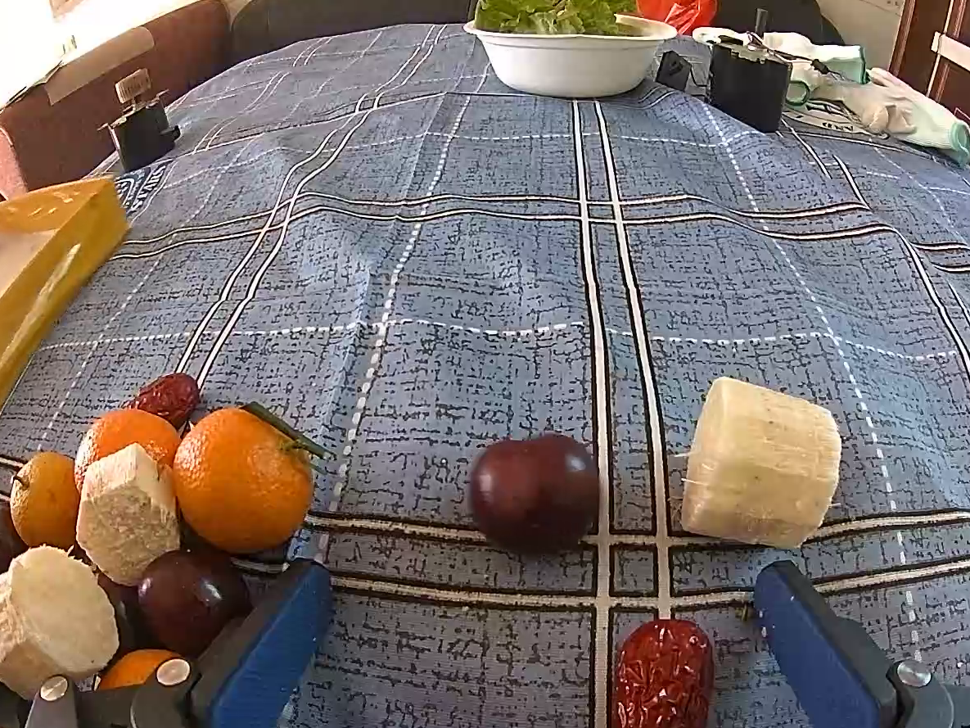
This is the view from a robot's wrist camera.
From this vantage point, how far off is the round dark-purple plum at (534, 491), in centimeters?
In this image, the depth of the round dark-purple plum at (534, 491) is roughly 10.5 cm.
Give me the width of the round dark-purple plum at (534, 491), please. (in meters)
The width of the round dark-purple plum at (534, 491) is 0.029 m.
